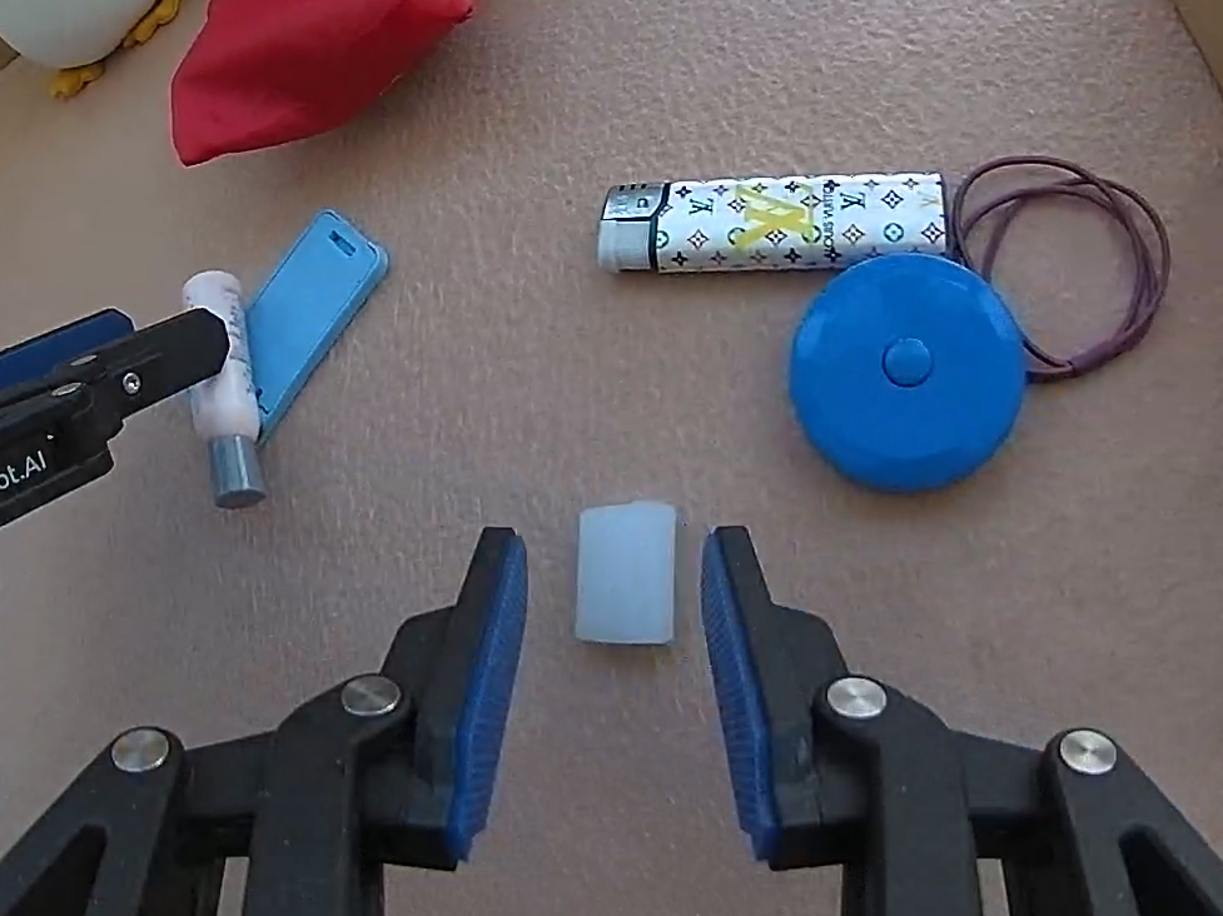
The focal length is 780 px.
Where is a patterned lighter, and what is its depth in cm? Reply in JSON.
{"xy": [777, 224], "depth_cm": 16.9}
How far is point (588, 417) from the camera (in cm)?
18.2
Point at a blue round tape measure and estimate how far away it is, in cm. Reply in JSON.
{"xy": [905, 371], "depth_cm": 14.6}
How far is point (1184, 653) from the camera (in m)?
0.12
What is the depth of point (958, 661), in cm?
13.8
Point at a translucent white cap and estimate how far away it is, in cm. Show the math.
Pixel: (627, 571)
Opposite edges: (623, 646), (632, 503)
Size in pixels = √((632 − 623)² + (646 − 503)²) = 143 px
True size ≈ 3.1 cm
Distance from the camera = focal length × true size / size in pixels = 780 × 3.1 / 143 = 16.9 cm
